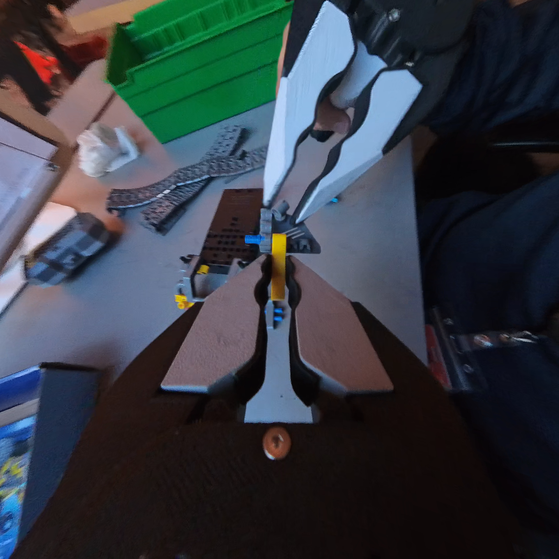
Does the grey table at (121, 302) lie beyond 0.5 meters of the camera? No
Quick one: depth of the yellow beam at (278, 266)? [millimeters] ~137 millimeters
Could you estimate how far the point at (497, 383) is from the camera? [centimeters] ~18.1 centimeters
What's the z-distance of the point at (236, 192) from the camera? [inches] ~11.2 inches
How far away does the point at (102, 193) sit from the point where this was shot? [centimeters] ~38.1 centimeters
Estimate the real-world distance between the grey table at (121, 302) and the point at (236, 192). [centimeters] ~19.2 centimeters
